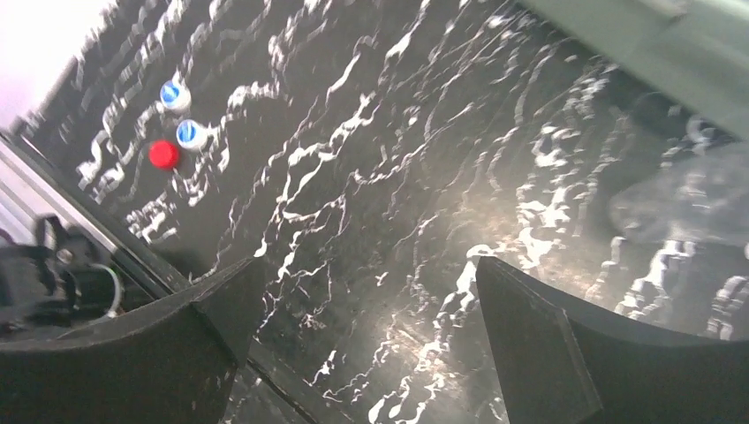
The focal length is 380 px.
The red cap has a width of 0.035 m.
